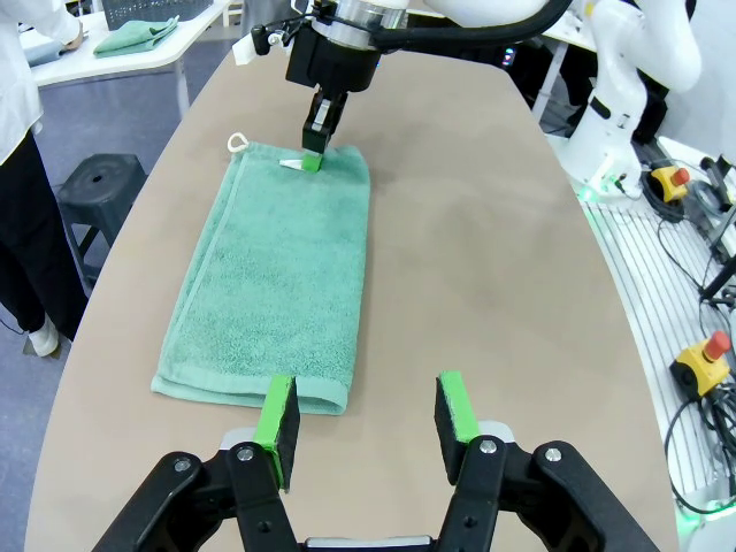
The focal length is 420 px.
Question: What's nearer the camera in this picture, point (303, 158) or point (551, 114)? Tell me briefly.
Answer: Pretty sure it's point (303, 158).

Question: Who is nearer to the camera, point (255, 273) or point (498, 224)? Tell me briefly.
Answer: It looks like point (255, 273) is nearer.

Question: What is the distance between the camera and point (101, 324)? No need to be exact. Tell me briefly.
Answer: 35cm.

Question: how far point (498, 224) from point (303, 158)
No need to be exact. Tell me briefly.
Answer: The distance is about 26cm.

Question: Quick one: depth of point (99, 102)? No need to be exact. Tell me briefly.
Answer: 222cm.

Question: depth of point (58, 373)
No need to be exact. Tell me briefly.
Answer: 116cm, roughly.

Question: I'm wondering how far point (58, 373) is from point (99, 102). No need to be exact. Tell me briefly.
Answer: Just about 200cm.

